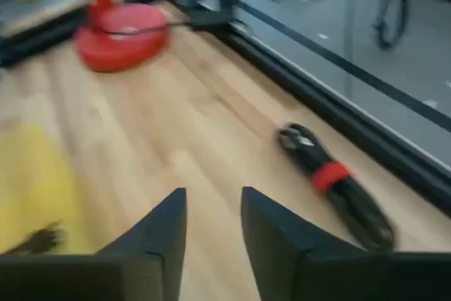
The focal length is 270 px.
axial distance tip to the red strap: 10.0 cm
left or right the red strap: right
